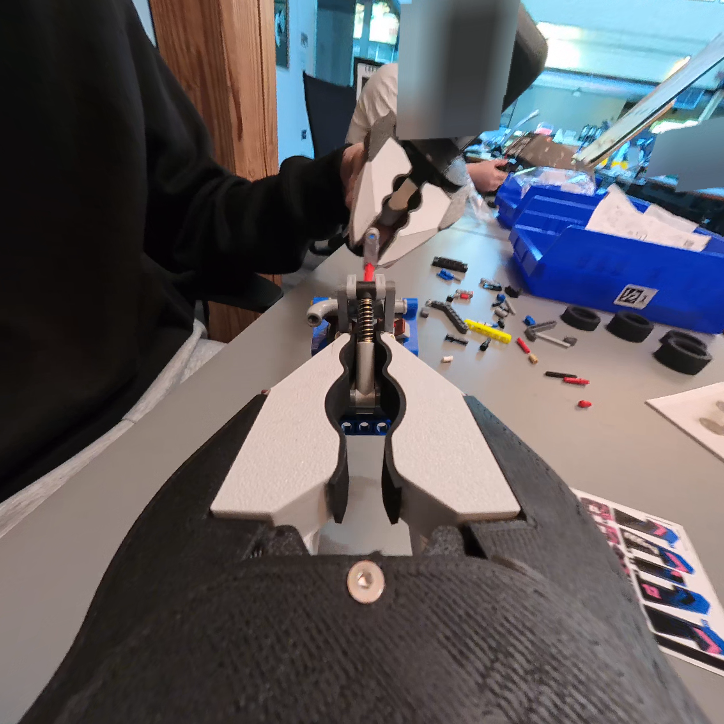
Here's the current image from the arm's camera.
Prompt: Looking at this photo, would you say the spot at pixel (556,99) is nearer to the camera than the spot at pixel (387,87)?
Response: No.

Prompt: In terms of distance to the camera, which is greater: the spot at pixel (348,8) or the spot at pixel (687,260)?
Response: spot at pixel (348,8)

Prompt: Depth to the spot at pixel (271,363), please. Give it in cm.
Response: 27.2

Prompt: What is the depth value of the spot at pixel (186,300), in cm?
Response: 43.7

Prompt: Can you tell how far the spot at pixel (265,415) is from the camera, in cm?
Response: 8.7

